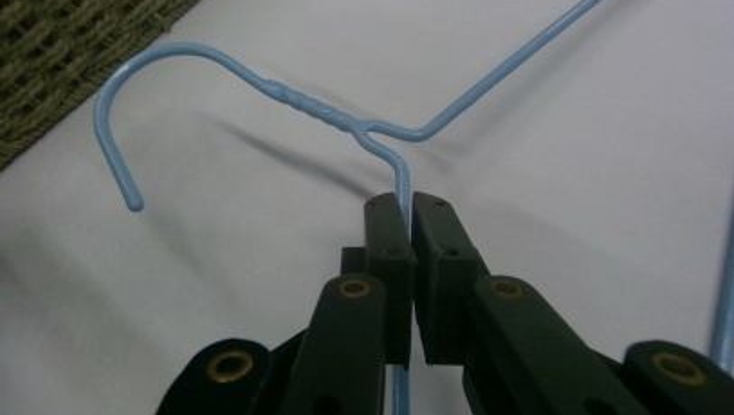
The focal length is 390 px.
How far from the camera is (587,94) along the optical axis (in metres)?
0.14

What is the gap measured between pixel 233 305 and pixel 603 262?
122mm

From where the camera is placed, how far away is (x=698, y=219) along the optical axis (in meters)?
0.12

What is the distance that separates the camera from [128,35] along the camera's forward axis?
0.644 ft

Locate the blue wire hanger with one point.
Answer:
(401, 179)

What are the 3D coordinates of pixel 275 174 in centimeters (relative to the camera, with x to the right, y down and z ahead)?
(-3.7, -1.3, 15.7)

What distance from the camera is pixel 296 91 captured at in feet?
0.56

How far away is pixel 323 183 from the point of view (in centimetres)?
15.1

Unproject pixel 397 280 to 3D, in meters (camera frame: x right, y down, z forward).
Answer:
(0.006, 0.014, 0.076)

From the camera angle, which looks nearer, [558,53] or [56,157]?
[558,53]

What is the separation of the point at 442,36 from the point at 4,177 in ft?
0.70

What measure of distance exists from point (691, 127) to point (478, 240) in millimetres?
83

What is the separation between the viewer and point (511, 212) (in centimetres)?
13.2

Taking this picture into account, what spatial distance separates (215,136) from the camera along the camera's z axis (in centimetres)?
17.1

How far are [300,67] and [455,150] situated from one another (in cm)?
8.3

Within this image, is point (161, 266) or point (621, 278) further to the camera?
point (161, 266)

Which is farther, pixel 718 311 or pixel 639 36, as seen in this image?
pixel 639 36

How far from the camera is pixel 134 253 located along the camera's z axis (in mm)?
154
